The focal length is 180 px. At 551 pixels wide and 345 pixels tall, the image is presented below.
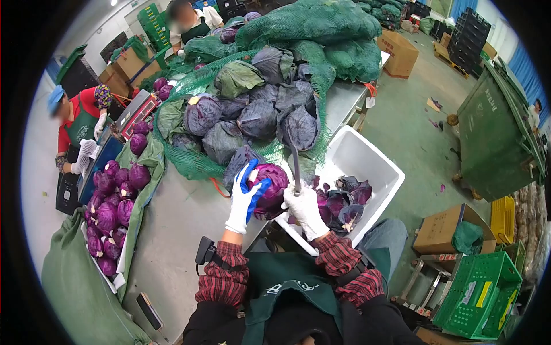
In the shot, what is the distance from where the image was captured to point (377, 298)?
0.28 m

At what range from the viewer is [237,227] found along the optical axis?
1.259 ft

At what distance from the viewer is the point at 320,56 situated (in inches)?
21.22

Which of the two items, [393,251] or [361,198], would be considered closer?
[393,251]

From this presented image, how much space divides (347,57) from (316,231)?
0.68m

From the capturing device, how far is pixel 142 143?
0.63m

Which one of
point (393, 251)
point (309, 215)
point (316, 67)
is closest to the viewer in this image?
point (309, 215)

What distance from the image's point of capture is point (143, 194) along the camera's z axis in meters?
0.54

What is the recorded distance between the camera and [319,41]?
54.1 centimetres

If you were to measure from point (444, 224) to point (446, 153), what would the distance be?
3.624 feet

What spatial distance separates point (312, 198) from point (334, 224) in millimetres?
553

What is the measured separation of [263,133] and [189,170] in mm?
266

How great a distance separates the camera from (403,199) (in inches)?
50.94

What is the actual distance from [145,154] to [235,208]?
2.240 ft

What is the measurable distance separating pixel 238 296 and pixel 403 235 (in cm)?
53.4

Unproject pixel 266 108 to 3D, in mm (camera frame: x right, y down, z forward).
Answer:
(-79, -231, 526)

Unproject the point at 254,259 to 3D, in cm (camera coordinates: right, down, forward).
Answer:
(-12.4, 26.6, 55.1)

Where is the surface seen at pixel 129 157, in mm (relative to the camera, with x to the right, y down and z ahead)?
(-898, -136, 663)

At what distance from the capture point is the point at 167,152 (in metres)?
0.48

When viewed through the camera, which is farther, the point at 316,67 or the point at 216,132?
the point at 316,67

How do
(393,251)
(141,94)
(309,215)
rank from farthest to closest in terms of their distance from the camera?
(141,94) → (393,251) → (309,215)

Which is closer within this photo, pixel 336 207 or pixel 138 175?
pixel 138 175

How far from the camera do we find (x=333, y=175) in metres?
1.07
